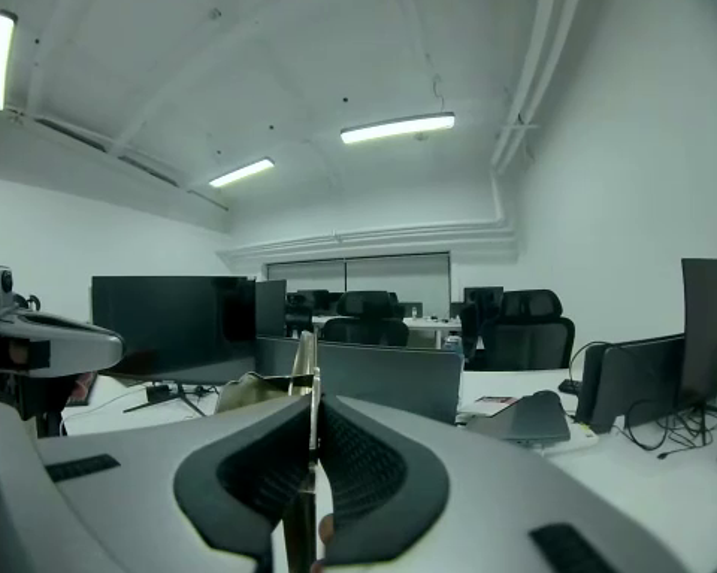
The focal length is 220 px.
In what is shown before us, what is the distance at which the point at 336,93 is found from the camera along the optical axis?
6.922ft

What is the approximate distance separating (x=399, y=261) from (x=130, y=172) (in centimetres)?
477.6

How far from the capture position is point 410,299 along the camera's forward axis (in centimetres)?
370.2

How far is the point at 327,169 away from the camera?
3.36m

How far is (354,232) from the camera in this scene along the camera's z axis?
10.857 ft

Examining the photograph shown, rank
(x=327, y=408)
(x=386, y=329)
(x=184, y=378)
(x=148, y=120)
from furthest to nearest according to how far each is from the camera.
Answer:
(x=148, y=120) > (x=386, y=329) > (x=184, y=378) > (x=327, y=408)

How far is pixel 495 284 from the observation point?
3.22m

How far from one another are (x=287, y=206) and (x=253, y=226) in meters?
0.89

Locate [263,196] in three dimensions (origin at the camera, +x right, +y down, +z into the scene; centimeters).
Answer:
(-187.9, -184.6, 408.7)

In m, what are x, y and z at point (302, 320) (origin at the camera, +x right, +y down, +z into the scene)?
(-0.847, 0.517, 3.326)

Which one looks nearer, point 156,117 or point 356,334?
point 356,334

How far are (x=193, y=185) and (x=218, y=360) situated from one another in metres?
4.31

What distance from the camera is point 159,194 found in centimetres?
283.7

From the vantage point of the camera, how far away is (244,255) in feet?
13.76

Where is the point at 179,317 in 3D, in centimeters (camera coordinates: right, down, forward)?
(-55.7, 9.9, 57.2)

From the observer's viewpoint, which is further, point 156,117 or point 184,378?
point 156,117

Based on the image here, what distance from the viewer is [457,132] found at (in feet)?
8.51

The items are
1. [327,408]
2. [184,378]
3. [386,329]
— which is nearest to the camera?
[327,408]

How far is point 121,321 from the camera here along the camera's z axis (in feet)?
1.63

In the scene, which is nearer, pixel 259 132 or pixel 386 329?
pixel 386 329

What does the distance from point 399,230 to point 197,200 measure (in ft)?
12.86

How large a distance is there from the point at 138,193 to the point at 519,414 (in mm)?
4811

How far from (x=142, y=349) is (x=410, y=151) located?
12.055 ft
